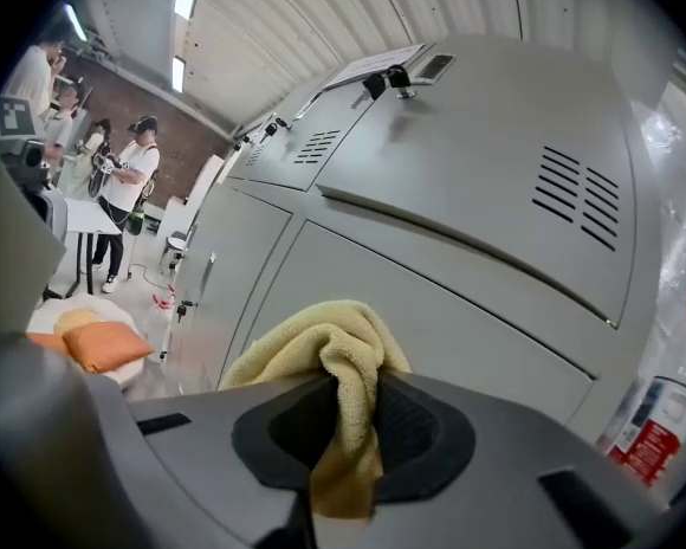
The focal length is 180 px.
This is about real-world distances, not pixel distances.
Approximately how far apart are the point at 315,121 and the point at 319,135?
0.239 ft

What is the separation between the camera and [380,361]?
0.317 ft

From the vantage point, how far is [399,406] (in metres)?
0.067

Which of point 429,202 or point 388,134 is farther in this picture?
point 388,134

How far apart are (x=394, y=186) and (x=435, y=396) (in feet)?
0.449

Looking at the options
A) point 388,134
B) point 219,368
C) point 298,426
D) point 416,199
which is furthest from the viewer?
point 219,368

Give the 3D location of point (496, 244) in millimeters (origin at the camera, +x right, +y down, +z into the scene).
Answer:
(88, -18, 82)

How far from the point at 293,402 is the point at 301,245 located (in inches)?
5.73

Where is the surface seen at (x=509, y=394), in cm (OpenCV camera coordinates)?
(8.8, 6.4, 6.1)

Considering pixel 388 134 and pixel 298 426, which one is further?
pixel 388 134

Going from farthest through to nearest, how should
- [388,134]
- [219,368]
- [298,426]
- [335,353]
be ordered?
1. [219,368]
2. [388,134]
3. [335,353]
4. [298,426]

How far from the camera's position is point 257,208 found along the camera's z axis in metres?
0.273

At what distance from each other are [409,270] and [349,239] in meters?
0.058

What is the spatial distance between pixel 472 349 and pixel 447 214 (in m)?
0.083

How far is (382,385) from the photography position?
82 millimetres

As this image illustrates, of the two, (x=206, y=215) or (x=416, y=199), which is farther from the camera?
(x=206, y=215)

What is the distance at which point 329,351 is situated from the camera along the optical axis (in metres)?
0.094

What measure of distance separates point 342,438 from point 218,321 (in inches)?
10.98

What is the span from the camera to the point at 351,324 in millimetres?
104

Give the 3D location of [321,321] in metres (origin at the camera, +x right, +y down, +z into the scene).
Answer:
(-0.013, 0.028, 0.105)

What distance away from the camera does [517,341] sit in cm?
6.6

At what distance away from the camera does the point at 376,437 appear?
0.282ft

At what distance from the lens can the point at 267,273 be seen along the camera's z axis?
0.204 metres
